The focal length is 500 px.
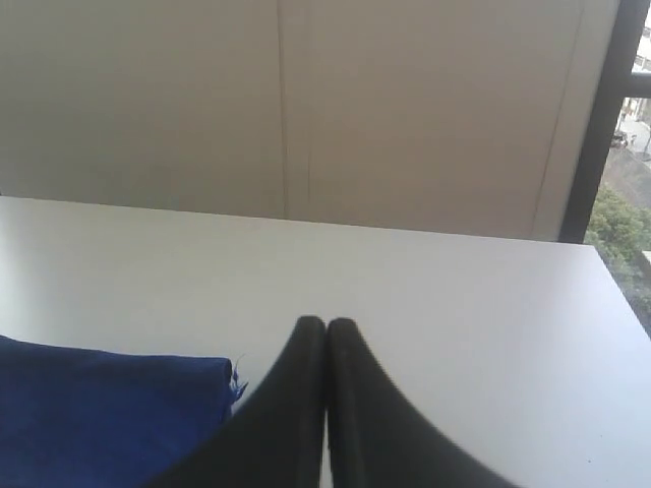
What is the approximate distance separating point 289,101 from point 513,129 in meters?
0.41

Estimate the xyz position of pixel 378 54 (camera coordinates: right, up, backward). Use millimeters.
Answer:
(94, 291, -872)

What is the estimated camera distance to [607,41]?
826mm

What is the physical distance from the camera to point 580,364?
1.731 feet

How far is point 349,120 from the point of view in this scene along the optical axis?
929mm

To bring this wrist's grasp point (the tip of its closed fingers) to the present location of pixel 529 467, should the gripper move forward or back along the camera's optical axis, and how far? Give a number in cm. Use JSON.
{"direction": "forward", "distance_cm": 30.2}

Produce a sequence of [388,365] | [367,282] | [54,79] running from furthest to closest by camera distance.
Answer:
[54,79] > [367,282] > [388,365]

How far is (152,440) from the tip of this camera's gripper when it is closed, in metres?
0.39

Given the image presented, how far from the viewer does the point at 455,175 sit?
95.4cm

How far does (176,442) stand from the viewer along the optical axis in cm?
43.6

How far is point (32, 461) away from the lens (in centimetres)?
42.4

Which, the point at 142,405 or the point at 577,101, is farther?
the point at 577,101

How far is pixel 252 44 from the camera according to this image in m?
0.89

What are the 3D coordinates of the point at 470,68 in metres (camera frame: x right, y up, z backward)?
(0.251, 0.264, -0.868)

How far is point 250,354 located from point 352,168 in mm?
509

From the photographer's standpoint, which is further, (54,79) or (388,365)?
(54,79)

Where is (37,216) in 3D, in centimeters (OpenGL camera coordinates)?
(-48.9, 1.0, -86.0)

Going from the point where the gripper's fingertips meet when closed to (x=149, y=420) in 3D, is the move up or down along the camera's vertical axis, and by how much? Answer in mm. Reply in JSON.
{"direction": "down", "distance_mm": 147}

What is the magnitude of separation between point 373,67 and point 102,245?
0.54 meters

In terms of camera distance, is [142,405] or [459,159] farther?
[459,159]

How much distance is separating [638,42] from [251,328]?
764 millimetres

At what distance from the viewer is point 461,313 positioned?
1.983 feet

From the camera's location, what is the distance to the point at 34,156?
1.06 meters

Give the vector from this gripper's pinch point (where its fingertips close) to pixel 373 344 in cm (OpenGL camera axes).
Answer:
(5.5, -10.4, -43.9)

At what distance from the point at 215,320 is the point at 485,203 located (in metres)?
0.60

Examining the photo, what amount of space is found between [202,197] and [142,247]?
295 millimetres

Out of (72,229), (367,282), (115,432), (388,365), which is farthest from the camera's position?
(72,229)
